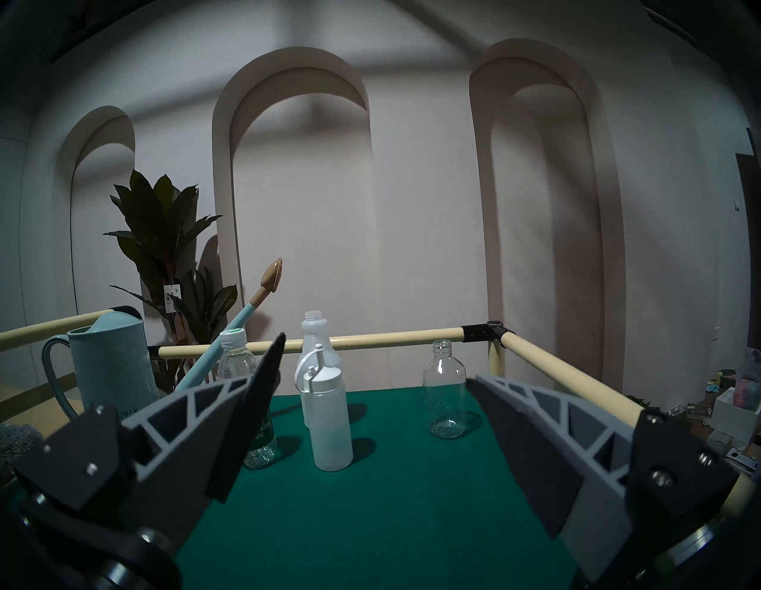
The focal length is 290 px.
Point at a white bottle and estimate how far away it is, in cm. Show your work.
Pixel: (323, 394)
Edge pixels: (306, 412), (346, 402)
Size in pixels = √((346 - 306)² + (412 - 402)²) = 41 px
Physical size ≈ 5.0 cm
Distance = focal length × physical size / size in pixels = 290 × 5.0 / 41 = 35.4 cm
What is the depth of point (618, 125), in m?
1.304
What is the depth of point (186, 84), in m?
1.301
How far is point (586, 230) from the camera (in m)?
1.538
